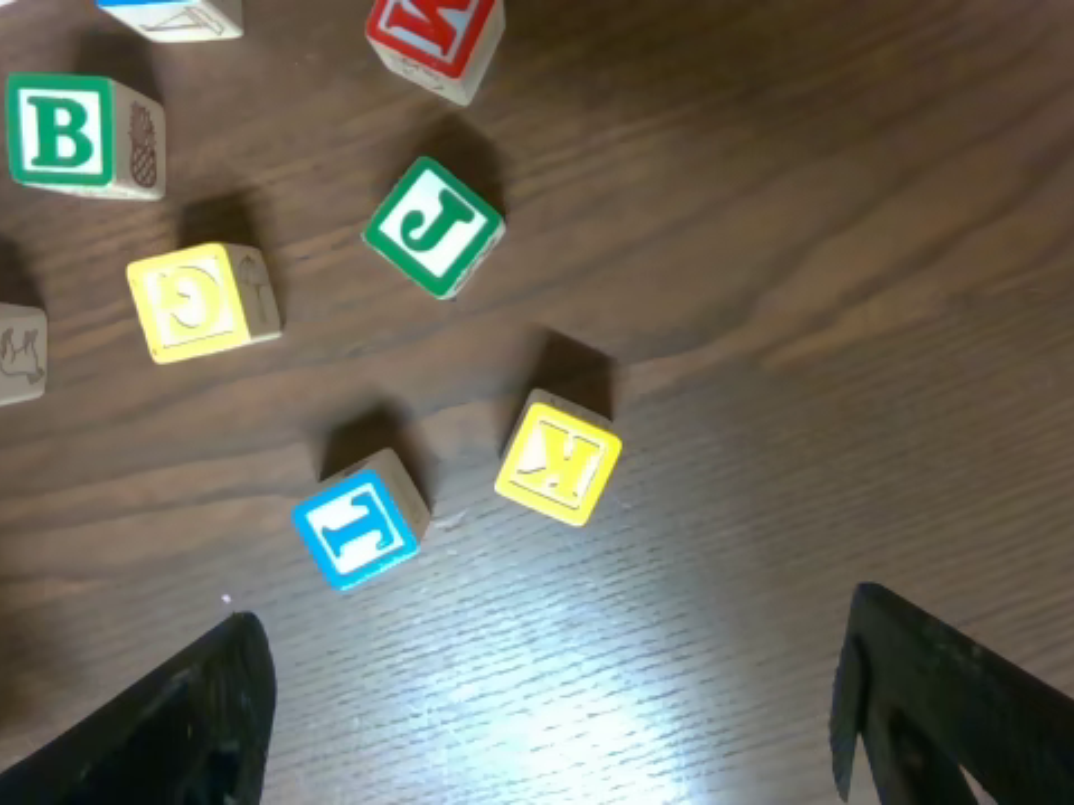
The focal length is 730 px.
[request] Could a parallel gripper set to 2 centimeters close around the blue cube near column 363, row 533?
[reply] No.
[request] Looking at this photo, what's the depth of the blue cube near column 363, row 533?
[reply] Looking through the camera, the blue cube near column 363, row 533 is about 0.220 meters away.
